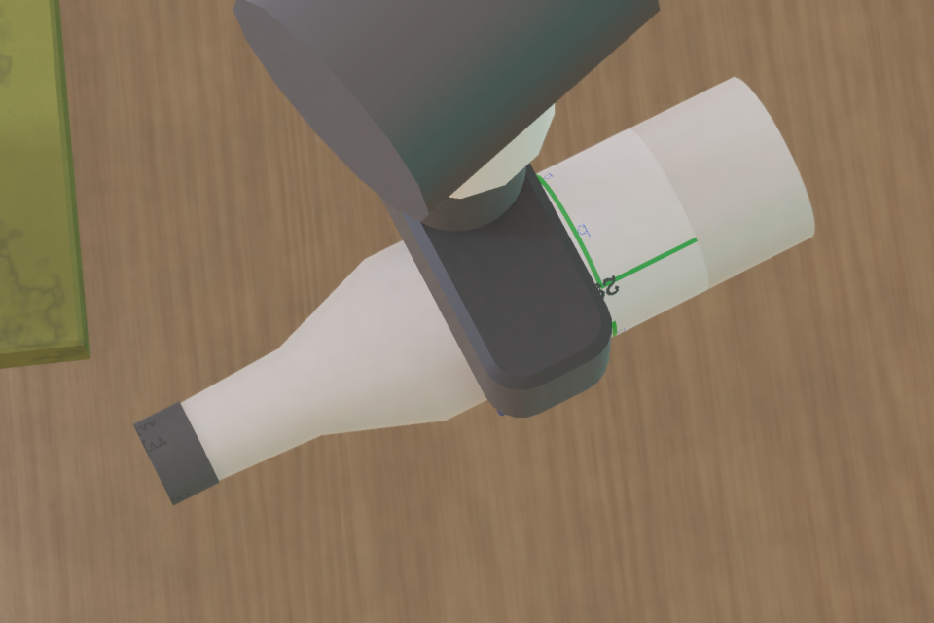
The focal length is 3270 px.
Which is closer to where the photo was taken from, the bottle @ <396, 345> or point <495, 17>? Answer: point <495, 17>
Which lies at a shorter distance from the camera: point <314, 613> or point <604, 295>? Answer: point <604, 295>
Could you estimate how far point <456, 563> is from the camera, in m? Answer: 2.19 metres
